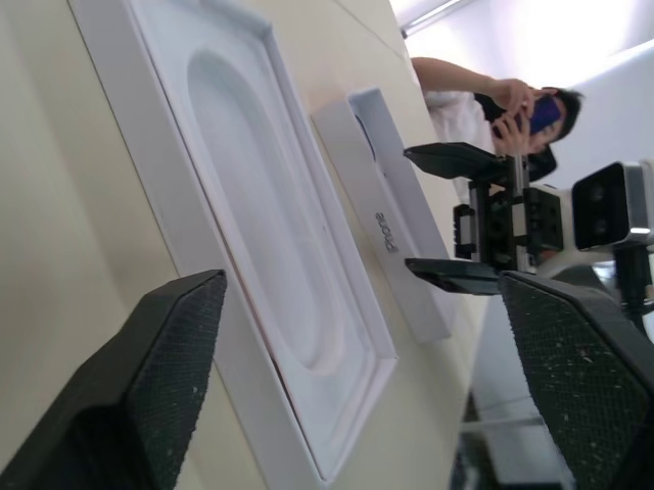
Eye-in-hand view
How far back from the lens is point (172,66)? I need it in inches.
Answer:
Approximately 5.3 in.
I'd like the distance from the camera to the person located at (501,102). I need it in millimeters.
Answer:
Estimated at 990 mm.
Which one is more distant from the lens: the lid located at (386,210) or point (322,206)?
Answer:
the lid located at (386,210)
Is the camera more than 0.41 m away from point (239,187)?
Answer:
no
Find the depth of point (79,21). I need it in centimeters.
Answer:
Point (79,21) sits about 13.1 cm away.
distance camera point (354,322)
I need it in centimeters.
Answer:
Depth: 21.9 cm.
